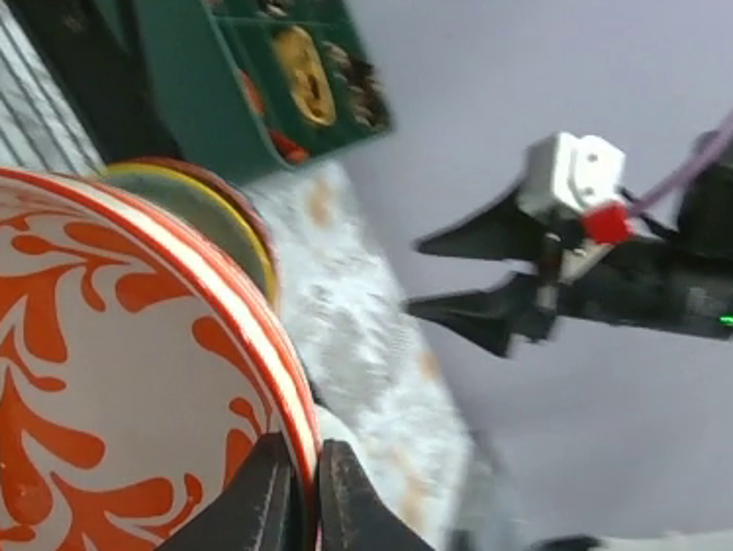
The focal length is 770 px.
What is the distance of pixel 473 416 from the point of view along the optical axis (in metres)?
0.961

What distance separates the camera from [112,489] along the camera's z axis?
0.166 metres

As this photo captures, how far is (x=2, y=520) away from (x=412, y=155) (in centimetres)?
73.3

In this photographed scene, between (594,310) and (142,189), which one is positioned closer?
(142,189)

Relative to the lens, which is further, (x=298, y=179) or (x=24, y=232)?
(x=298, y=179)

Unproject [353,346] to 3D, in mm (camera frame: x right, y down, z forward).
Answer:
(-12, 67, 720)

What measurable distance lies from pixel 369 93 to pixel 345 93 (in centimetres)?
5.0

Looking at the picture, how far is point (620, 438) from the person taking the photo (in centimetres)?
93.1

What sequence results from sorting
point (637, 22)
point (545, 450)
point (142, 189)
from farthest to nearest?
point (545, 450)
point (637, 22)
point (142, 189)

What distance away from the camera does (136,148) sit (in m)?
0.435

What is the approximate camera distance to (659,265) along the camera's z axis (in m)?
0.466

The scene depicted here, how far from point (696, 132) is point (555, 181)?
457 mm

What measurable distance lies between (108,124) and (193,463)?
0.319 m

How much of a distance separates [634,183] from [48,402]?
2.466 ft

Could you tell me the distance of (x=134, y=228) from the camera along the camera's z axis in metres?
0.123

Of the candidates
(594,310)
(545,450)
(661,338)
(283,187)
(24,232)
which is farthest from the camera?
(545,450)

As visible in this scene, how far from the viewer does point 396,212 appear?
889 mm

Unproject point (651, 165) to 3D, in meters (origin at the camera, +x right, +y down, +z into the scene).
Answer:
(0.287, -0.109, 0.812)

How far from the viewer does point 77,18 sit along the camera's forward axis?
0.416 metres

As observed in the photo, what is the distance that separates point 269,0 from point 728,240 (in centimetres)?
39.6

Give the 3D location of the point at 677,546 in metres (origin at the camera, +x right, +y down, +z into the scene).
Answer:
(0.261, 0.227, 0.641)

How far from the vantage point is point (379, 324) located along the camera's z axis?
0.793 metres

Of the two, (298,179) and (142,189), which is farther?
(298,179)
